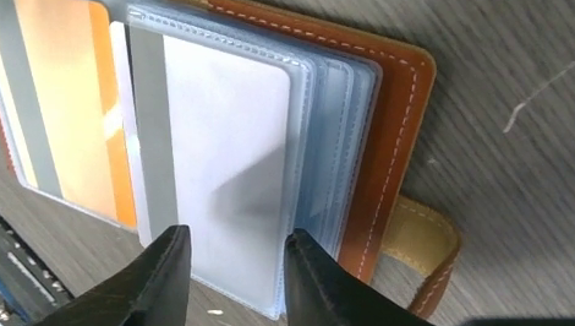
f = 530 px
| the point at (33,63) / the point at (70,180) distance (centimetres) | 4.7 |
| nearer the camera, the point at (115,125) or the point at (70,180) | point at (115,125) |
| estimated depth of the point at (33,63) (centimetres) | 16.3 |
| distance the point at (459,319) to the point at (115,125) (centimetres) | 11.8 |
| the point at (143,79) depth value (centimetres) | 14.3 |
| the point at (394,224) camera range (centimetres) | 14.5 |
